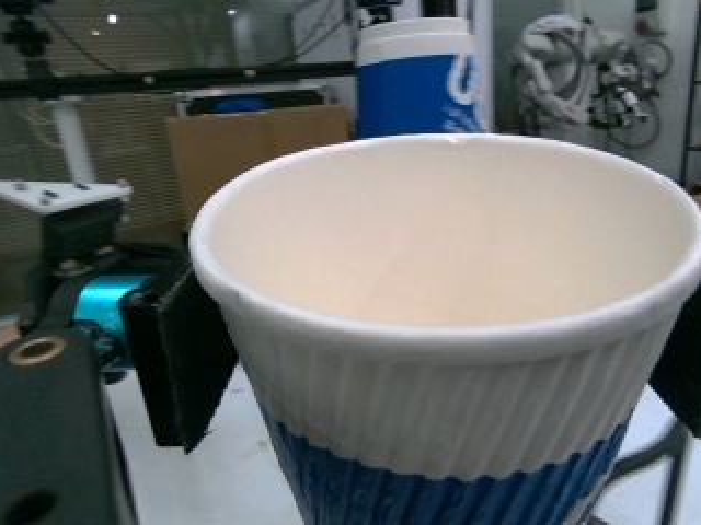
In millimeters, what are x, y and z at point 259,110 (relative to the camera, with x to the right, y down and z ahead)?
(-378, -641, 2037)

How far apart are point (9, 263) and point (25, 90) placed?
4.912 feet

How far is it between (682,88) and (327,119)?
2.505 meters

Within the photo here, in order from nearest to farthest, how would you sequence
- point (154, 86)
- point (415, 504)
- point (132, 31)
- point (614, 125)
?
point (415, 504)
point (154, 86)
point (132, 31)
point (614, 125)

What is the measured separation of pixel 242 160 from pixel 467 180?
1967 millimetres

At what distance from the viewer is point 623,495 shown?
11.75 inches

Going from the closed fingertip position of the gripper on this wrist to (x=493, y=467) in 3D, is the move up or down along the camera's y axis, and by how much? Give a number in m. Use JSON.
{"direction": "down", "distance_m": 0.019}

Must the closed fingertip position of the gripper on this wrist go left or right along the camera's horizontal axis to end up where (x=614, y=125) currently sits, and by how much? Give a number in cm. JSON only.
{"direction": "right", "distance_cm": 159.1}

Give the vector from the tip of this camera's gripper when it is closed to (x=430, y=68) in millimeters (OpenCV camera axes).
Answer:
(20, -98, 111)

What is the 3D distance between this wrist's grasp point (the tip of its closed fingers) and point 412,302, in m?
0.009

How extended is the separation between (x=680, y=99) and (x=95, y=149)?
346.1cm

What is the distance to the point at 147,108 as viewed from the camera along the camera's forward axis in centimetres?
226.8

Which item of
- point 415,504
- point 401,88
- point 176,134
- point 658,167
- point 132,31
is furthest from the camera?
point 658,167

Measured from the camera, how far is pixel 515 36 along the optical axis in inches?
117.56

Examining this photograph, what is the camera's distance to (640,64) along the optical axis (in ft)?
9.958

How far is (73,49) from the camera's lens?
214.3 cm

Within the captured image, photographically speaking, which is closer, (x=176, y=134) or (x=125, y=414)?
(x=125, y=414)

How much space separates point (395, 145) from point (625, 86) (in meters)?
3.404

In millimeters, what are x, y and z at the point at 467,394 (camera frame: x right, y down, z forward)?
(13, 15, 52)

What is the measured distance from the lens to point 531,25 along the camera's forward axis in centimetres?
280.7

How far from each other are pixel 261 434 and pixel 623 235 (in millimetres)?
378

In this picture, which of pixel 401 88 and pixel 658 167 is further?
pixel 658 167

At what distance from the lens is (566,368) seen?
51 millimetres

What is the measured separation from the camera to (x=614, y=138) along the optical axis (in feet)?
11.139

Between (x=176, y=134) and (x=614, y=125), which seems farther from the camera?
(x=614, y=125)

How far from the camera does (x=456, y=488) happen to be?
2.41 inches

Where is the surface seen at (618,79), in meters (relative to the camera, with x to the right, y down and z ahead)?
(1.693, -1.155, 2.858)
